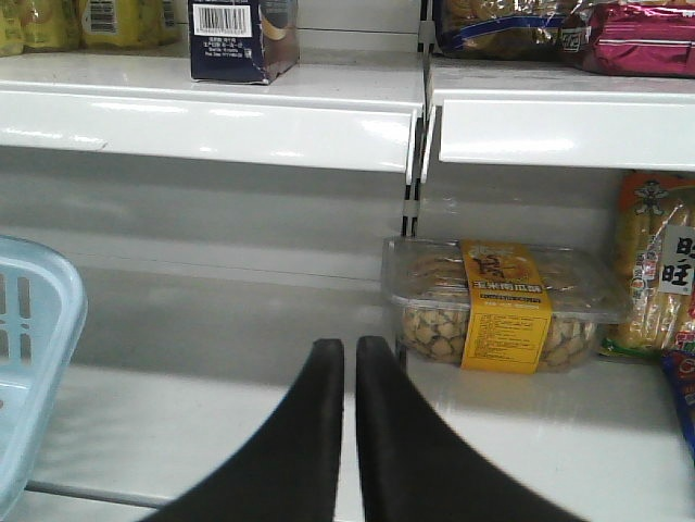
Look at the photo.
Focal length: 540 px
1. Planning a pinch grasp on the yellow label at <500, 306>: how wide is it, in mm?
The yellow label at <500, 306>: about 71 mm.
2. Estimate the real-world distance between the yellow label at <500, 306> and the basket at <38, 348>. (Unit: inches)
About 14.8 in, straight-line.
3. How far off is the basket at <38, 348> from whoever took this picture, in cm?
That's 37.8 cm.
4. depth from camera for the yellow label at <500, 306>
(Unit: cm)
I'd say 49.6 cm.
